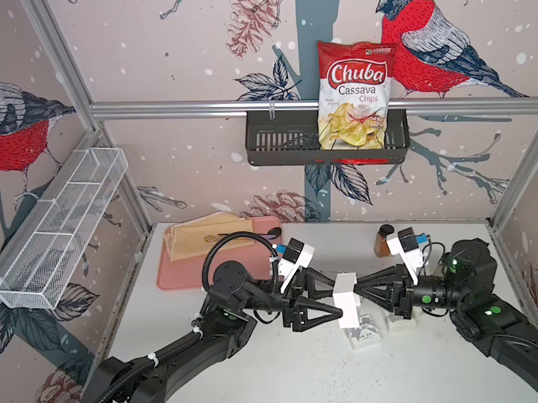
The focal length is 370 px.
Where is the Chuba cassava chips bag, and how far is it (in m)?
(355, 81), 0.843 m
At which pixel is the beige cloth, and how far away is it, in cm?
(196, 236), 119.5 cm
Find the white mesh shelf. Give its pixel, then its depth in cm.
(31, 280), 70.4 cm
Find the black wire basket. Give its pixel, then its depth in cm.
(271, 140), 107.7 cm
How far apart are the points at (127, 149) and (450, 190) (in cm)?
98.8
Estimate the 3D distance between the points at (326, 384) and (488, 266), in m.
0.50
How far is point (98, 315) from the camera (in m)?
1.02
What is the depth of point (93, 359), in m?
0.98
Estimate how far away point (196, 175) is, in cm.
112.4
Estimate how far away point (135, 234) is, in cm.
124.3
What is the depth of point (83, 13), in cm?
79.0
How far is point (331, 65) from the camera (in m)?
0.84
